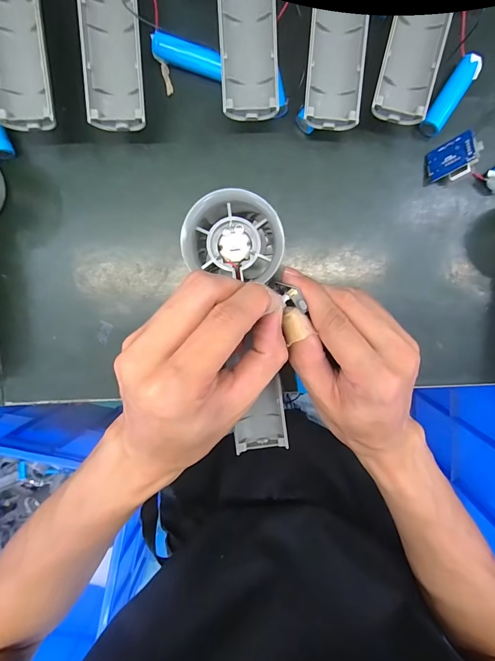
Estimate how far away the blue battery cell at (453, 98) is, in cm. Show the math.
Opposite edges: (478, 54), (424, 135)
Physical size ~ 6.6 cm
Size in pixels = sqrt((478 - 424)**2 + (135 - 54)**2) = 97 px
Focal length ~ 340 px
Distance from the camera = focal length * physical size / size in pixels = 340 * 6.6 / 97 = 23.1 cm
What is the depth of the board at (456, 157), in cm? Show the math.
Opposite edges: (424, 177), (482, 144)
Physical size ~ 4.5 cm
Size in pixels = sqrt((482 - 424)**2 + (177 - 144)**2) = 67 px
Distance from the camera = focal length * physical size / size in pixels = 340 * 4.5 / 67 = 22.8 cm
